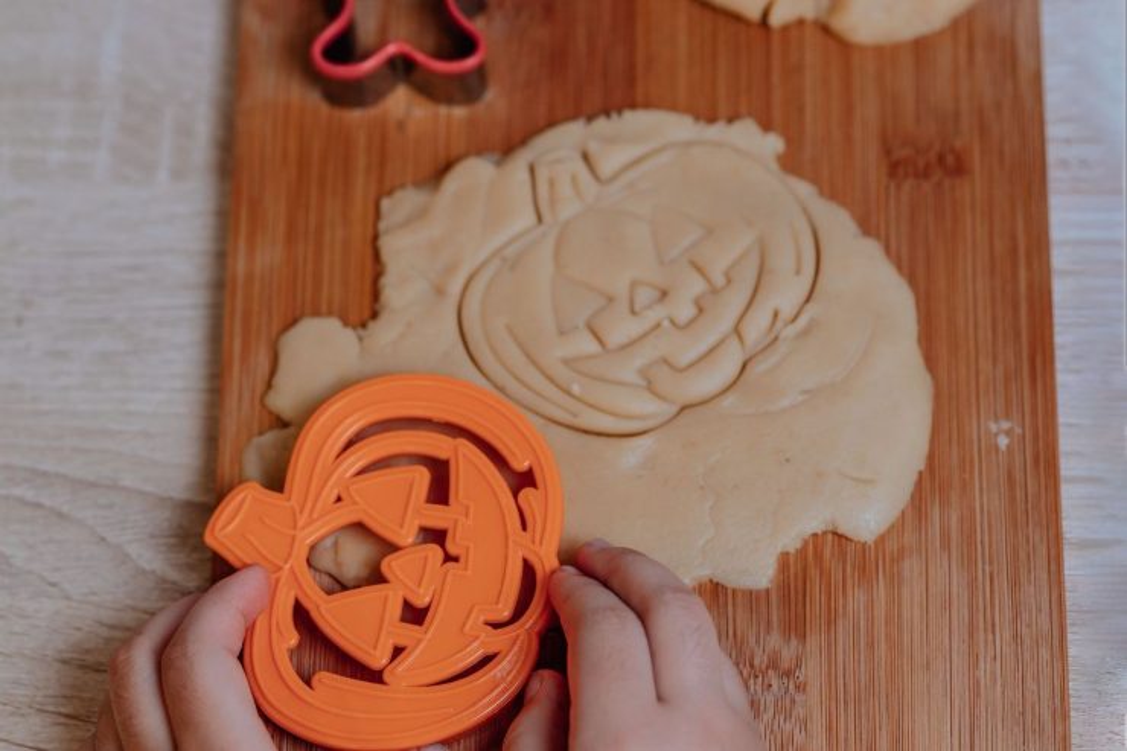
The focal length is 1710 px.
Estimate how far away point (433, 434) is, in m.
0.36
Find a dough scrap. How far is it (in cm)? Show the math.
Location: (622, 355)
Opposite edges: (384, 264), (926, 410)
Span in pixels = sqrt((926 - 384)^2 + (410 - 264)^2) = 561 px
True span: about 12.3 cm
Depth = focal length * true span / span in pixels = 1710 * 12.3 / 561 = 37.5 cm
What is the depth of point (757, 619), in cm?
36.0
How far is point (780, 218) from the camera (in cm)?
38.0
